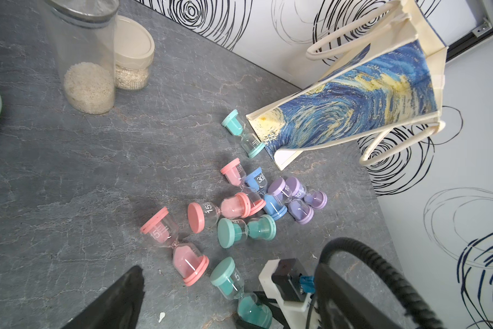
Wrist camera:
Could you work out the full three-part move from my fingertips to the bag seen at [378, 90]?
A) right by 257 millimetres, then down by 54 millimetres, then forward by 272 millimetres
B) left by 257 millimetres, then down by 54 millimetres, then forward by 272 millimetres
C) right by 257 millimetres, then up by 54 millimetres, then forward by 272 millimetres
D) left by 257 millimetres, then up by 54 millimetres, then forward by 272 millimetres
C)

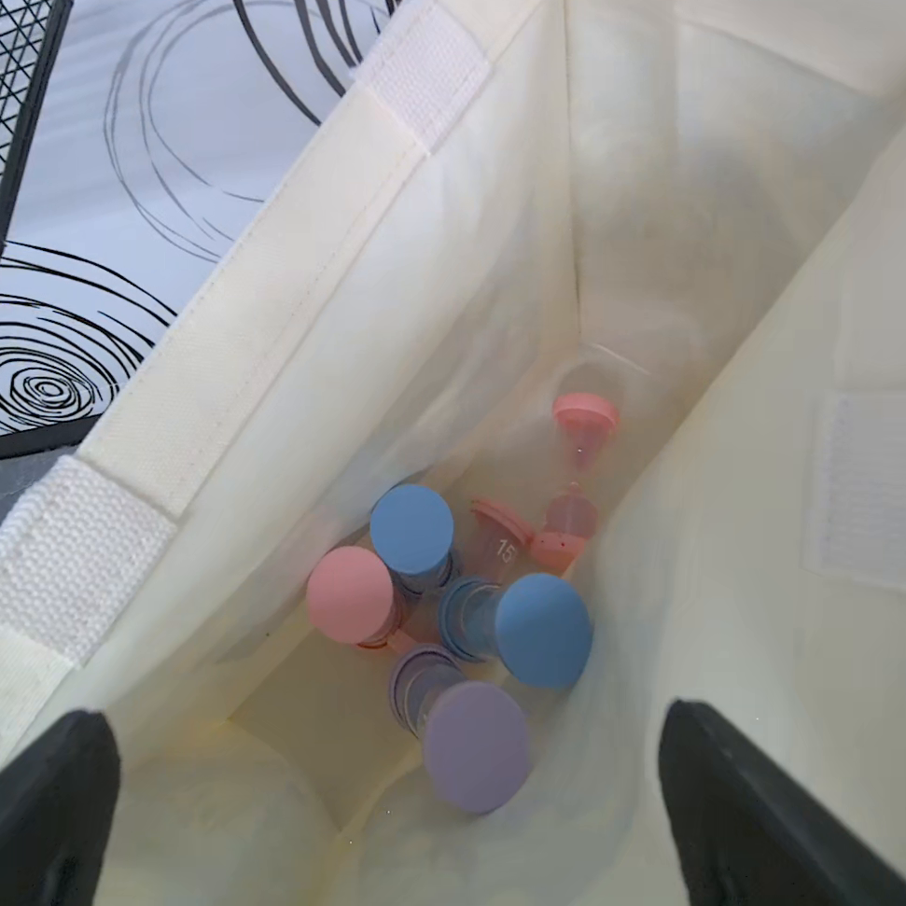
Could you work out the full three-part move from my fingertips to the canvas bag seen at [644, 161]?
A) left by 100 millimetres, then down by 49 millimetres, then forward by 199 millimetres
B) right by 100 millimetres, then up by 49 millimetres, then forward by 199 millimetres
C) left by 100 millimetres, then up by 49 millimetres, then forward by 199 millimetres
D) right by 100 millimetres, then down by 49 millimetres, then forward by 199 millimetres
B)

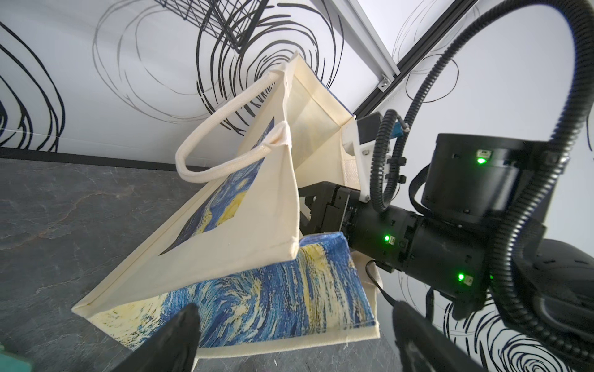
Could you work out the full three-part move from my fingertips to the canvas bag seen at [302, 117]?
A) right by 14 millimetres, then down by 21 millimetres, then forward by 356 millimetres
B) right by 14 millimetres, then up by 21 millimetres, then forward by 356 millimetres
B)

